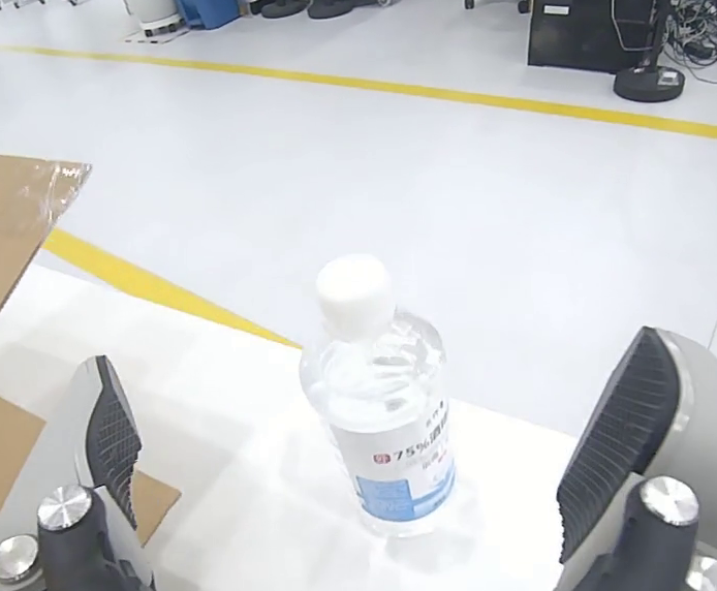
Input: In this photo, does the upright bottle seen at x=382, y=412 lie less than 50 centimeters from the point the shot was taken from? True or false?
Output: True.
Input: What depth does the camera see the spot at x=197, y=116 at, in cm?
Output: Roughly 241.6 centimeters.
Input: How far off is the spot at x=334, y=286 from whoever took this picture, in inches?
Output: That's 7.5 inches.
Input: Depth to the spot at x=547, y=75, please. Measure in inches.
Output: Around 89.6 inches.
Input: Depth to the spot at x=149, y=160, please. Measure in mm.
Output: 2135 millimeters.
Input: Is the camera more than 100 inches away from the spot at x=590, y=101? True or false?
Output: False.
